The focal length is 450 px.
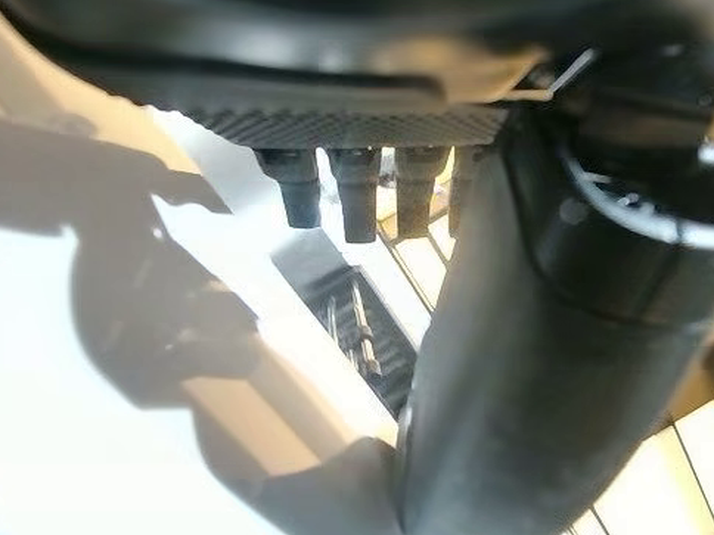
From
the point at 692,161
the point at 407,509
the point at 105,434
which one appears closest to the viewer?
the point at 692,161

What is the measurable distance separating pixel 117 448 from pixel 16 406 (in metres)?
0.014

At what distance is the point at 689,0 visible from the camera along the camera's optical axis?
0.136 feet

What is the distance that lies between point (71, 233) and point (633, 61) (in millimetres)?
89

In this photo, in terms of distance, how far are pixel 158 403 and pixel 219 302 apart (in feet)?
0.104

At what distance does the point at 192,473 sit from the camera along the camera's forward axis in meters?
0.075

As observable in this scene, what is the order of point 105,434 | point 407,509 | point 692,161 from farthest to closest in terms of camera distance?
point 407,509
point 105,434
point 692,161

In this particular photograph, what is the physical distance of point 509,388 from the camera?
0.061 meters

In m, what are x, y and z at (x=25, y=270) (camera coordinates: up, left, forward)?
(-0.001, 0.048, 0.072)

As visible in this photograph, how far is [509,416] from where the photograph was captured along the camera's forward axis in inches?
2.51

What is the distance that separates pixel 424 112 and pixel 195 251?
0.072 metres

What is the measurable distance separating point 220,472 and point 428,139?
0.224ft

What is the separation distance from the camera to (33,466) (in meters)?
0.057

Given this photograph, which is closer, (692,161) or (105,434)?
(692,161)

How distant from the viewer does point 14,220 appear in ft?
0.250

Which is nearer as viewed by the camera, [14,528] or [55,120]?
[14,528]

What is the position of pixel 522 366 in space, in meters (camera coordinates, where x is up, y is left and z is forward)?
(-0.013, -0.022, 0.058)

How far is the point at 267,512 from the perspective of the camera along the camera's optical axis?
8.4cm

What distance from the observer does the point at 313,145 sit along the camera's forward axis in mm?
87

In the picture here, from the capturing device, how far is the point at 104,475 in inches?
2.50

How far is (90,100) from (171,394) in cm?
8.0

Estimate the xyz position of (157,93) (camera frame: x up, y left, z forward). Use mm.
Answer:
(23, 27, 65)

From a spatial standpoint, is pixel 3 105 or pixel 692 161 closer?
pixel 692 161
